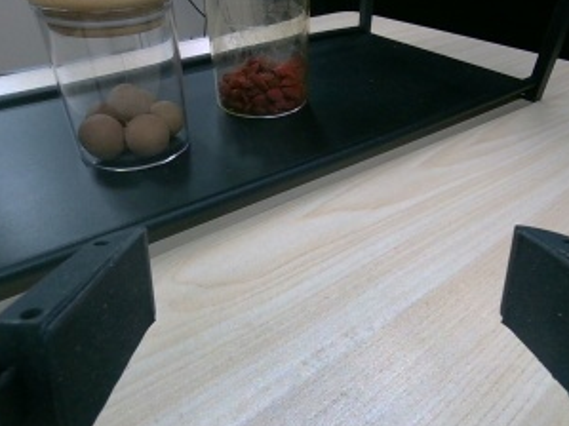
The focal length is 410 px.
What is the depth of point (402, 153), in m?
0.26
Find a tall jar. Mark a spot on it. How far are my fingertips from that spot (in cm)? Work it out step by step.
Where the fingertips would meet: pixel (329, 242), depth ≈ 11.4 cm
Tall jar: pixel (109, 25), depth ≈ 18.1 cm
Ahead = object depth - fingertip depth = 18.1 - 11.4 = 6.7 cm
Right of the fingertips ≈ -9.1 cm
Down from the fingertips ≈ -9.1 cm
Distance = √(ahead² + right² + down²) = √(6.7² + (-9.1)² + (-9.1)²) = 14.5 cm
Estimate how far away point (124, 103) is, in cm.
20.3
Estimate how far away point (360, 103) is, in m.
0.30
